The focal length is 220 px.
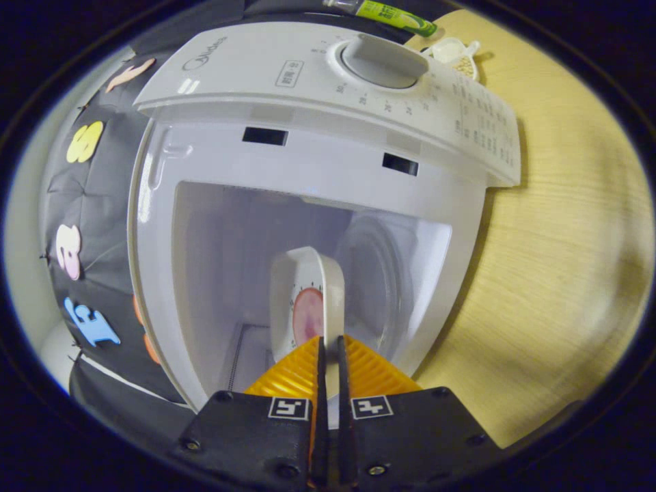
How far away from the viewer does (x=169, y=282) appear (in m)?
0.104

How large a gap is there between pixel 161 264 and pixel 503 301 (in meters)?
0.226

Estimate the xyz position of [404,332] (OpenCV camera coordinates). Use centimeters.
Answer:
(6.7, 8.4, 16.7)

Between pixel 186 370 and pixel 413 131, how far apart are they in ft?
0.774

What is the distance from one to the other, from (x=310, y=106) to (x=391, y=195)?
0.237 feet

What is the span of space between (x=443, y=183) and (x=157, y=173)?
0.177 meters

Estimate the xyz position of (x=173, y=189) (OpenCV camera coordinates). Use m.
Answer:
(-0.083, -0.036, 0.094)

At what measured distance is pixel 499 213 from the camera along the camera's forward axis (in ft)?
0.423

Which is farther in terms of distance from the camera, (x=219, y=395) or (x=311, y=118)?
(x=311, y=118)

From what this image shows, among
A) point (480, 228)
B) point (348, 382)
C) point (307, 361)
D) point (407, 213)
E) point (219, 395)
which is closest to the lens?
point (219, 395)

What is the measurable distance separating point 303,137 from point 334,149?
19 millimetres

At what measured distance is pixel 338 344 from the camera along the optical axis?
0.403 feet

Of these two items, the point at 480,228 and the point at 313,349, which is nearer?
the point at 313,349

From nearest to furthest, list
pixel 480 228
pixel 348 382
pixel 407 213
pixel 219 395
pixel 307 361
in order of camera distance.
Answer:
pixel 219 395
pixel 348 382
pixel 307 361
pixel 407 213
pixel 480 228

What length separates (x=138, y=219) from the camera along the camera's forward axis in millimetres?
90

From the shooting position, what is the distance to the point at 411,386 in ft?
0.237

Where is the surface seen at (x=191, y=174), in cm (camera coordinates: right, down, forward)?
(-7.2, -4.4, 9.4)

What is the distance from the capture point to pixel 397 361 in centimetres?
16.5

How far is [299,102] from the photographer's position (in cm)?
7.3

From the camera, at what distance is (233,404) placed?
0.052m

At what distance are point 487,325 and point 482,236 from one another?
0.081 meters

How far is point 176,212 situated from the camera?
10.0cm
